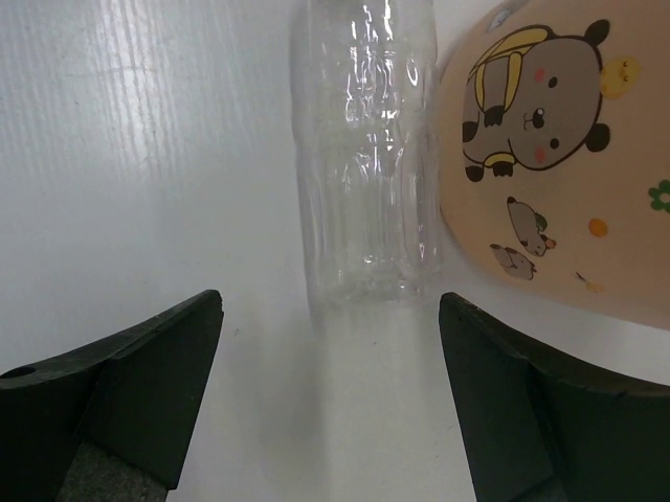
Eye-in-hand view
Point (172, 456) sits 4.3 inches from the camera.
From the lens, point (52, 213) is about 6.8 inches away.
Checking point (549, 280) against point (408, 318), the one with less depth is point (549, 280).
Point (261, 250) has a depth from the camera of 8.6 inches.
